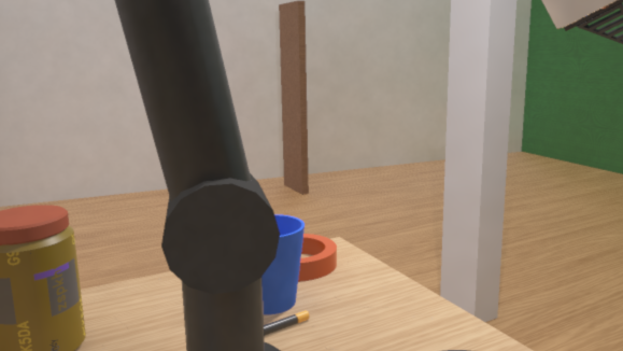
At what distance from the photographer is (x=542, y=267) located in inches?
84.51

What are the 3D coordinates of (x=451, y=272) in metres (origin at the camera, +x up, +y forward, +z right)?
(-0.332, 1.767, 0.479)

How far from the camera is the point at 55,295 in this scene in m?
0.46

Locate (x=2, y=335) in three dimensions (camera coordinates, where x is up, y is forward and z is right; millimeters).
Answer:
(-134, 454, -259)

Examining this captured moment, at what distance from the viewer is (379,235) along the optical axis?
8.456 feet

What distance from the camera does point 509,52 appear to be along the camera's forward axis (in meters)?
1.54

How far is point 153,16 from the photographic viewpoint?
308mm

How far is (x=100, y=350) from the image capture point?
0.49 m

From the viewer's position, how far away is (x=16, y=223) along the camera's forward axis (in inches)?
17.60

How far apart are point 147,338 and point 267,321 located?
115mm

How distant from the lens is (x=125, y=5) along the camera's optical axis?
1.022 ft

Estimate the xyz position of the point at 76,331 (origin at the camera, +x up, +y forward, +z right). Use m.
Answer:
(-0.141, 0.487, -0.212)

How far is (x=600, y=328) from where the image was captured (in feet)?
5.46
